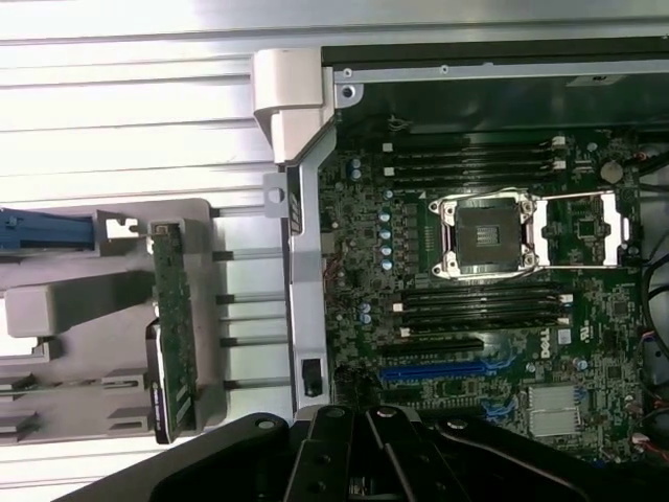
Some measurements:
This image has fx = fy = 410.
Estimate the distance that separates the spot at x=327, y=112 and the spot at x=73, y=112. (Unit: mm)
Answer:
I get 288 millimeters.
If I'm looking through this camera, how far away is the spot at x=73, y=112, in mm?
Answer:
370 millimeters, roughly.
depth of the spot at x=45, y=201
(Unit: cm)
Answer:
37.3 centimeters, roughly.
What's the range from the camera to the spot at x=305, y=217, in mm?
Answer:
224 millimeters from the camera.
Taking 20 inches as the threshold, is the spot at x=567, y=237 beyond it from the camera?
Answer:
No.
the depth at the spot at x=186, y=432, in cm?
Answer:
That's 33.4 centimeters.
